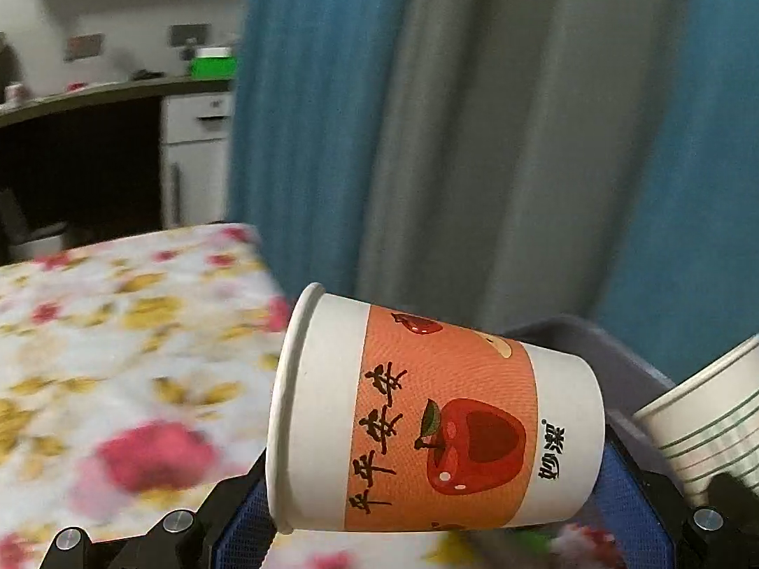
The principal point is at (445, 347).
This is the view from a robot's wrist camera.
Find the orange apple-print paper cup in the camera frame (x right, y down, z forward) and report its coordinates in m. (-0.008, 0.020, 0.088)
